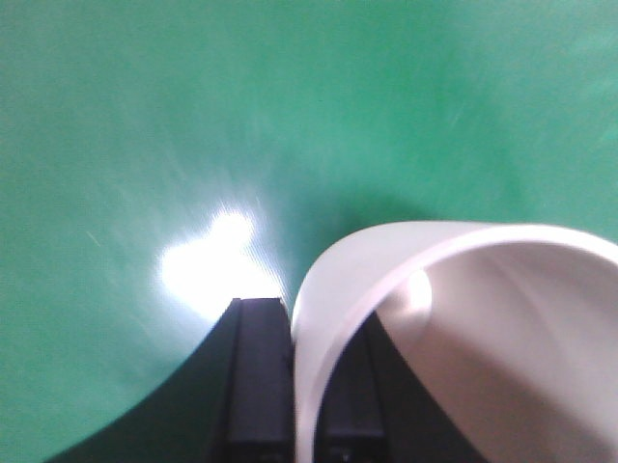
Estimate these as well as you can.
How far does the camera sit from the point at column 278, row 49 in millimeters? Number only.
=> 219
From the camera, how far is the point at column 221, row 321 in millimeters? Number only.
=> 103
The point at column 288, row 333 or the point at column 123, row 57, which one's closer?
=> point at column 288, row 333
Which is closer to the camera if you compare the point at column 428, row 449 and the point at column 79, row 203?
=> point at column 428, row 449
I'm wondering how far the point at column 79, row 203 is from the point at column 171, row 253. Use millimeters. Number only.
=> 48
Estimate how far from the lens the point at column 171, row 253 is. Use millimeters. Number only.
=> 210
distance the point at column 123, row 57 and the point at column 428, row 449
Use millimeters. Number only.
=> 212
